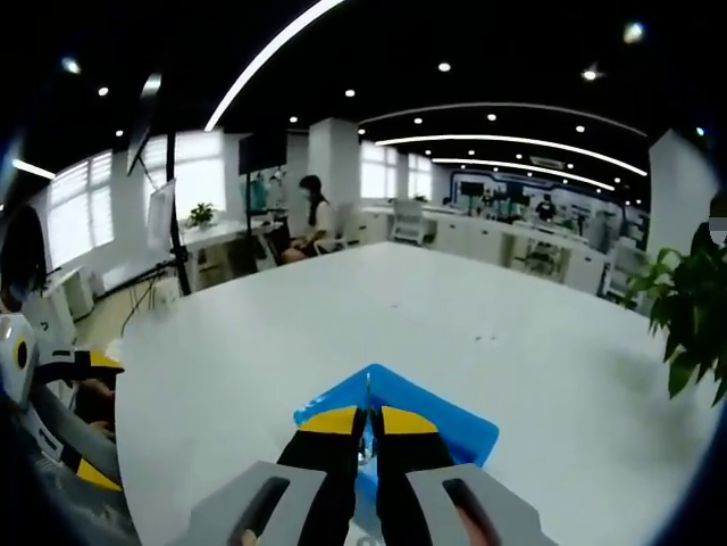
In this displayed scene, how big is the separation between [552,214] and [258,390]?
212.30 inches

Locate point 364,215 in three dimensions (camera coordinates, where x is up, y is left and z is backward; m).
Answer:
(1.135, 0.029, -3.452)

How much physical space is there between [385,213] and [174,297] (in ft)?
9.772

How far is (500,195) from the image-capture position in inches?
186.76

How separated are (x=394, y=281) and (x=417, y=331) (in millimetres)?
262

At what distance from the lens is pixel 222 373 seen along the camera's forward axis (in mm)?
311

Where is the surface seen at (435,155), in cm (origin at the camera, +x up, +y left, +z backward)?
(352.3, -179.3, -530.0)

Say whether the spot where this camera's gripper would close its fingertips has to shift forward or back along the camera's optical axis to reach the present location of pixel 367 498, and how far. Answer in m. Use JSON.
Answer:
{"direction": "forward", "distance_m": 0.037}

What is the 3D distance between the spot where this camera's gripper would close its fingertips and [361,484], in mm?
119

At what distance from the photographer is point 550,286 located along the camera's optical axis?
665mm

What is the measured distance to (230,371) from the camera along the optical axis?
317mm

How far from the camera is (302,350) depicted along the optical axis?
0.382 m

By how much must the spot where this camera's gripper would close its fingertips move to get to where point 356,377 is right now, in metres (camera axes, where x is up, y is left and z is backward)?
(-0.033, 0.015, -0.133)

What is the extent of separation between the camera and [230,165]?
138.00 inches

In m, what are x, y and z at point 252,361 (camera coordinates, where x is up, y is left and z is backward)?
(-0.111, 0.182, -0.346)

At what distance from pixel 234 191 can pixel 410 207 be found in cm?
323.9

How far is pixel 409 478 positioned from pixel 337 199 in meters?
4.532

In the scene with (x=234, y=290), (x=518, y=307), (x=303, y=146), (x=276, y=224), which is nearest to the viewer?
(x=518, y=307)

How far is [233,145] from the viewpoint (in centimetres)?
338.6

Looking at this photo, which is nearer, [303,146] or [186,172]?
[186,172]

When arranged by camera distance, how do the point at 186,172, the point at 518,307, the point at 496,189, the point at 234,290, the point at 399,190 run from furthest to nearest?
the point at 399,190 → the point at 496,189 → the point at 186,172 → the point at 234,290 → the point at 518,307

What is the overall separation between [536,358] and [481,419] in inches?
9.60

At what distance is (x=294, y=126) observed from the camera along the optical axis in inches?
153.11

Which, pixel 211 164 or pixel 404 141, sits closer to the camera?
pixel 211 164

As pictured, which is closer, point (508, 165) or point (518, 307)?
point (518, 307)

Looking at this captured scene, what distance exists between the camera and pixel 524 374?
30.7 cm

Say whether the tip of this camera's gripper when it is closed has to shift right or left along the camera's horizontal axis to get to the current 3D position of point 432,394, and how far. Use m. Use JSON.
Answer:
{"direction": "right", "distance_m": 0.064}
